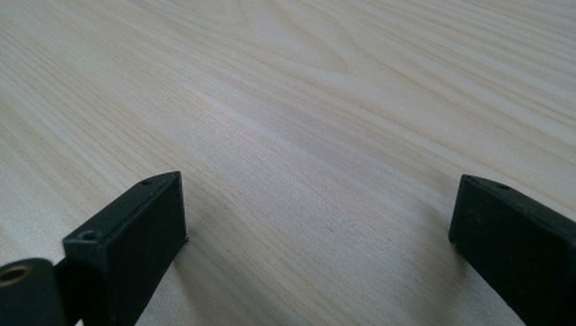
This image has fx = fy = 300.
Q: please estimate depth for the spot at pixel (285, 265)
In cm, please.
A: 9.6
Q: camera to the spot at pixel (288, 235) distance pls
In cm, please.
A: 10.0
Q: how far apart the spot at pixel (213, 257) and the spot at pixel (93, 285)
In cm, please.
A: 4.7
